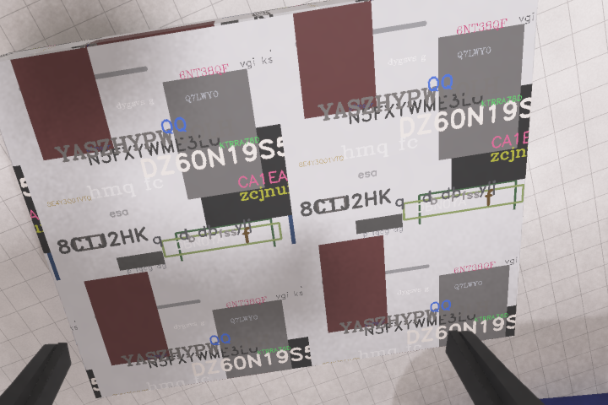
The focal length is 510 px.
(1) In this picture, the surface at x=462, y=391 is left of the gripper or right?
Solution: right
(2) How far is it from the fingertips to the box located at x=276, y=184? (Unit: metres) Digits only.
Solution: 0.101
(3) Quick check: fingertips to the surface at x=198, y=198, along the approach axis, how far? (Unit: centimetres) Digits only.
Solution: 9.9
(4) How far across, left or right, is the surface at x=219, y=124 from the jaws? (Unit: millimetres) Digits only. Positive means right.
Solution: -13
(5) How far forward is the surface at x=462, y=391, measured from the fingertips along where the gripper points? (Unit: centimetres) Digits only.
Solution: 13.9
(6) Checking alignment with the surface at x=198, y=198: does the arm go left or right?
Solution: left
